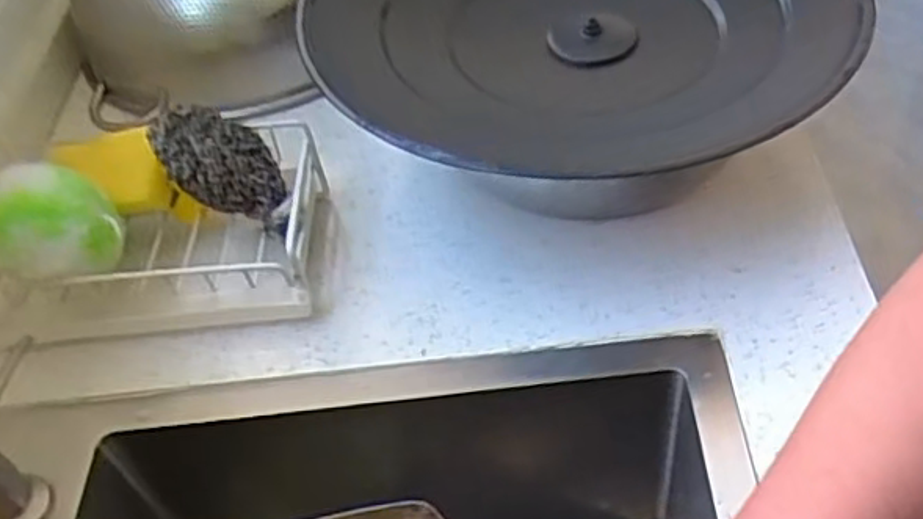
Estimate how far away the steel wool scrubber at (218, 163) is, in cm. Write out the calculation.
Endpoints: (151, 121), (283, 204)
Physical span ≈ 9.9 cm
Span in pixels = √((283 - 151)² + (204 - 121)²) = 156 px
Focal length ≈ 890 px
Distance = focal length × physical span / span in pixels = 890 × 9.9 / 156 = 56.5 cm
